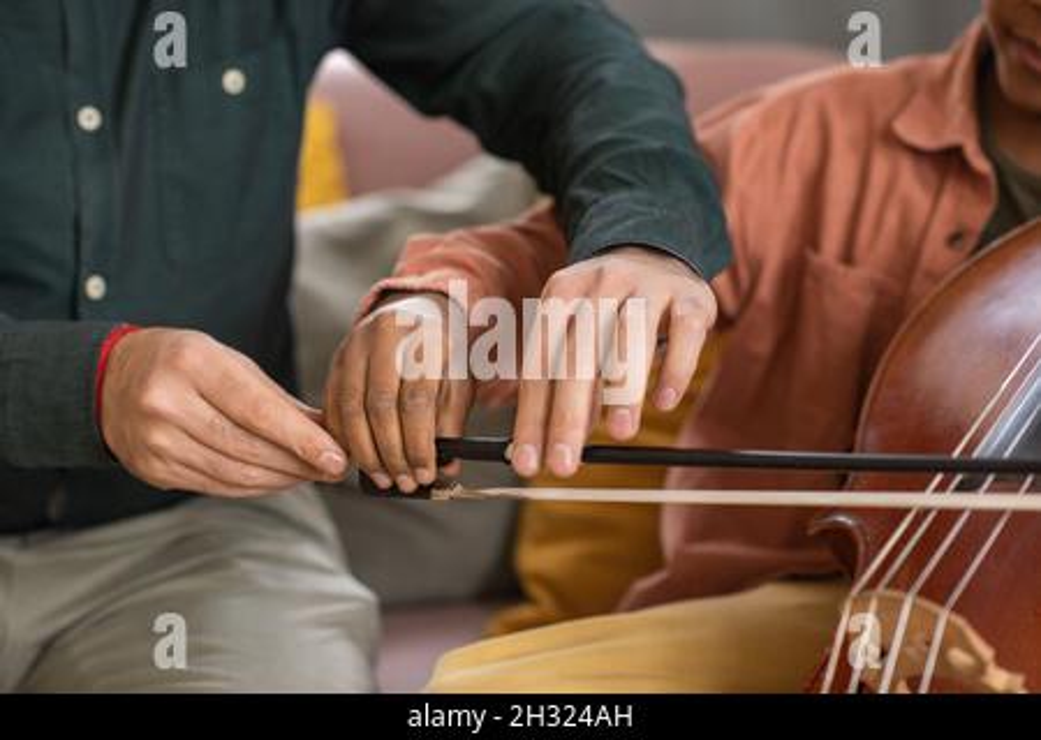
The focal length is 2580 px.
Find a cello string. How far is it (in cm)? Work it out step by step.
Position in the image: (926, 576)
Endpoints: (882, 690), (1023, 428)
Size in pixels = sqrt((1023 - 882)^2 + (690 - 428)^2) = 298 px
Physical size ≈ 16.8 cm
Distance from the camera = focal length * physical size / size in pixels = 2580 * 16.8 / 298 = 145.4 cm
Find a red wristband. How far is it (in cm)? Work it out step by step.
Position in the image: (105, 364)
Endpoints: (98, 426), (121, 324)
Size in pixels = sqrt((121 - 98)^2 + (426 - 324)^2) = 105 px
Physical size ≈ 6.0 cm
Distance from the camera = focal length * physical size / size in pixels = 2580 * 6.0 / 105 = 147.4 cm
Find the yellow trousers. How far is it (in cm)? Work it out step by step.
Position in the image: (660, 650)
Endpoints: (433, 678), (836, 623)
Size in pixels = sqrt((836 - 433)^2 + (678 - 623)^2) = 407 px
Physical size ≈ 26.5 cm
Distance from the camera = focal length * physical size / size in pixels = 2580 * 26.5 / 407 = 168.0 cm
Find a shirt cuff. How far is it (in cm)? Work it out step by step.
Position in the image: (655, 232)
Endpoints: (581, 223), (729, 241)
Size in pixels = sqrt((729 - 581)^2 + (241 - 223)^2) = 149 px
Physical size ≈ 8.9 cm
Distance from the camera = focal length * physical size / size in pixels = 2580 * 8.9 / 149 = 154.1 cm
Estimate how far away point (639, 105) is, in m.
1.659
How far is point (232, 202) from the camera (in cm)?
177.3
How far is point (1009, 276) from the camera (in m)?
1.617
